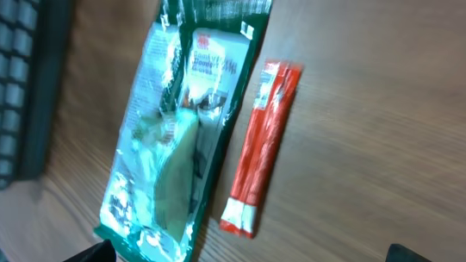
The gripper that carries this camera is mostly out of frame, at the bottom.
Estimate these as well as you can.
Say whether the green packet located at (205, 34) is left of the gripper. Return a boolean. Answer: True
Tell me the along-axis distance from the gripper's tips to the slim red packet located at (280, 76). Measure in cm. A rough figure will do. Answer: 17
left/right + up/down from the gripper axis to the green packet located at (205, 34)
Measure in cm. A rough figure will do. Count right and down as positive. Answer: [-4, -6]
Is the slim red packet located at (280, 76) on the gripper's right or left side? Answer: right
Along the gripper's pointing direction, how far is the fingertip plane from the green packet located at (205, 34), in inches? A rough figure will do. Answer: 9
